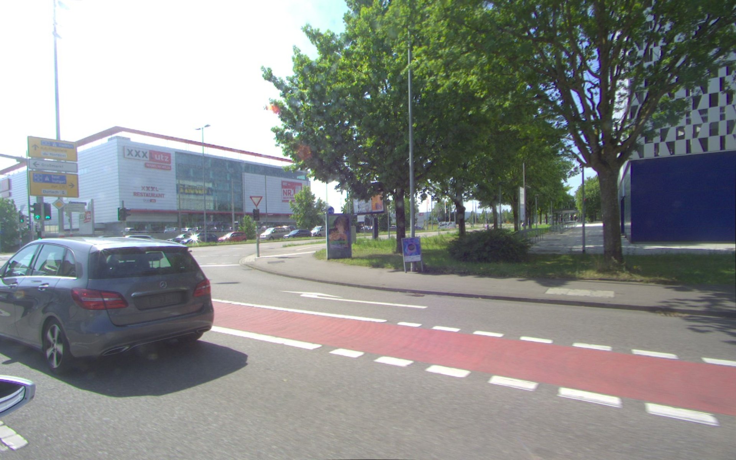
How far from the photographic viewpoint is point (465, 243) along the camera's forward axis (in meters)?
16.6

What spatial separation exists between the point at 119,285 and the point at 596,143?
39.4ft

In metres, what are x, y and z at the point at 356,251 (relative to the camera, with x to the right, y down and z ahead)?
(-0.80, 0.94, 25.59)

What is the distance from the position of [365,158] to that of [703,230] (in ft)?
63.0

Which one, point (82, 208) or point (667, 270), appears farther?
point (82, 208)

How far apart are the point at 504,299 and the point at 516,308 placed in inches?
45.2

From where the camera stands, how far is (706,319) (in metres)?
7.17

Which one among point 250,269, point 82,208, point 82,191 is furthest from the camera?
point 82,208

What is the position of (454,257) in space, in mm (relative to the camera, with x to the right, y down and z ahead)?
(4012, 928, 17684)

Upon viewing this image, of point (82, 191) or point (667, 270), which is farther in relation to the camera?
point (82, 191)

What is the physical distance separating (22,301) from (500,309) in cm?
814

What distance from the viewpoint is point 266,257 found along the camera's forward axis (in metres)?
23.5

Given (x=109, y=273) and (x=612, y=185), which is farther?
(x=612, y=185)

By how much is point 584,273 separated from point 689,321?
463cm

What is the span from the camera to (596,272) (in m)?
11.3

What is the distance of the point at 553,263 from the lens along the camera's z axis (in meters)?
15.1

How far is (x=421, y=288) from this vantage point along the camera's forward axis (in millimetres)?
10974

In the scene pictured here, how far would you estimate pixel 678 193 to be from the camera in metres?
21.4

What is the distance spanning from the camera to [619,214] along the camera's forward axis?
1130 cm

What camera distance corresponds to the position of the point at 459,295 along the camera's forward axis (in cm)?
1000

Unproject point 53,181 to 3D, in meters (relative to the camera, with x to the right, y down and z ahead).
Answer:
(-15.86, -2.67, 18.98)

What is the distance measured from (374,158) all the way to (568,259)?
10728mm

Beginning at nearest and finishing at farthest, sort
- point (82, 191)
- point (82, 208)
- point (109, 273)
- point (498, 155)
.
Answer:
point (109, 273), point (82, 191), point (82, 208), point (498, 155)
